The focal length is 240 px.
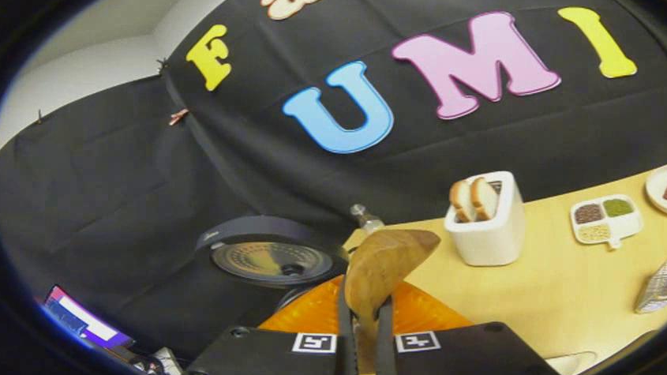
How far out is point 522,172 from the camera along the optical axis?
48.1cm

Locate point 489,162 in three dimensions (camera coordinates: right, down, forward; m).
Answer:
(0.400, -0.079, 0.522)

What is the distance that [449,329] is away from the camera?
6.5cm

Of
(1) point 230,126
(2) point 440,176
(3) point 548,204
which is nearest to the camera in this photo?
(3) point 548,204

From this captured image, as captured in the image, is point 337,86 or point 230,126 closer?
point 337,86

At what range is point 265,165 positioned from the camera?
86.5 centimetres

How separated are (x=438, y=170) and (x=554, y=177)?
0.36 meters

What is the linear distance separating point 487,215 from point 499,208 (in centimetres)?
3.3

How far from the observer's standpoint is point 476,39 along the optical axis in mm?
345

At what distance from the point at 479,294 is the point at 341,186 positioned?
1.880 feet

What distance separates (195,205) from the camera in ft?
3.21

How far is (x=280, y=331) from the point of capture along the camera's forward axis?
0.07 metres

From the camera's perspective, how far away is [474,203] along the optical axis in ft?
1.17

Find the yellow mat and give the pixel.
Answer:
[566, 286]

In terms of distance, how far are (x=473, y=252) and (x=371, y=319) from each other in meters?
0.38

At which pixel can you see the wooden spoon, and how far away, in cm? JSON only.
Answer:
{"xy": [384, 266], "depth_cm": 10.3}

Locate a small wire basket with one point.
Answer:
[665,282]

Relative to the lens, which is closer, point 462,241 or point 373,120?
point 462,241

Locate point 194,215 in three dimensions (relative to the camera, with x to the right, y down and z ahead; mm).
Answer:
(-668, 144, 977)

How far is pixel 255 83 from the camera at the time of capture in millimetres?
680
